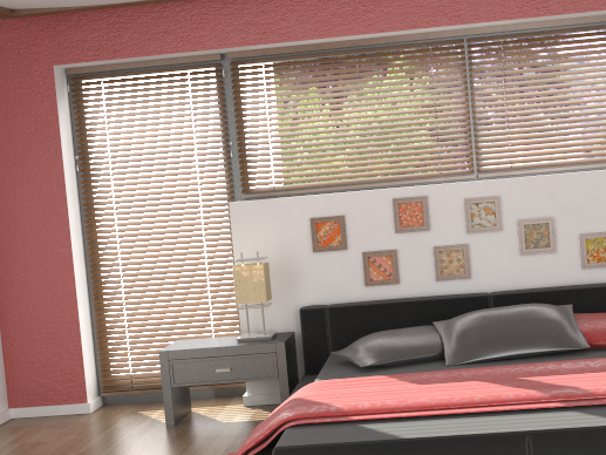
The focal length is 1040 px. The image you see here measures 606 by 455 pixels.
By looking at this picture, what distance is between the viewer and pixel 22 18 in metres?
6.29

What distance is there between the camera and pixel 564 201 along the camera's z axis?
19.2 feet

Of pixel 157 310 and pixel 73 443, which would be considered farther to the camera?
pixel 157 310

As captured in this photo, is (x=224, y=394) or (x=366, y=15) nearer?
(x=366, y=15)

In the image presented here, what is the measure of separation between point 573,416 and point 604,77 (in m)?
2.91

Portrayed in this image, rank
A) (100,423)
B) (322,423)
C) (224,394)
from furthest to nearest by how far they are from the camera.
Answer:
(224,394) → (100,423) → (322,423)

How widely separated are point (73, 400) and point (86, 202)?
4.00ft

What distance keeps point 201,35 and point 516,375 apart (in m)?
2.86

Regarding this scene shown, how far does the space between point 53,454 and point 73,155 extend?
77.7 inches

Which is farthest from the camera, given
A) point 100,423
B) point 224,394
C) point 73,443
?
point 224,394

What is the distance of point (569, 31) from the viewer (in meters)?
6.06

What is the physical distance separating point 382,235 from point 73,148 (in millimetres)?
2019

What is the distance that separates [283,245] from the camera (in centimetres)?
605

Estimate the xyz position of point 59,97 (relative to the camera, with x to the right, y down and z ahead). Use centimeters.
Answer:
(-146, -78, 633)

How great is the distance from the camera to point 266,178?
20.7ft

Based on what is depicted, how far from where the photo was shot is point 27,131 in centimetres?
632

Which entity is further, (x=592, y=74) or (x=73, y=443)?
(x=592, y=74)

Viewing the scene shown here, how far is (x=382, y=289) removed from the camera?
5992mm

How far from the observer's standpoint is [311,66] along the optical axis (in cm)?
628

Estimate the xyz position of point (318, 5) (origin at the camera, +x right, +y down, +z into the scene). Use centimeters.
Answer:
(9, -129, 607)

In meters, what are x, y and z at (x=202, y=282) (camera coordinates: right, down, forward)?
(-0.62, 0.34, 6.40)

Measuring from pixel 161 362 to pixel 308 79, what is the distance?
6.26 ft

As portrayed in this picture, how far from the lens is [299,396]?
4.43 meters
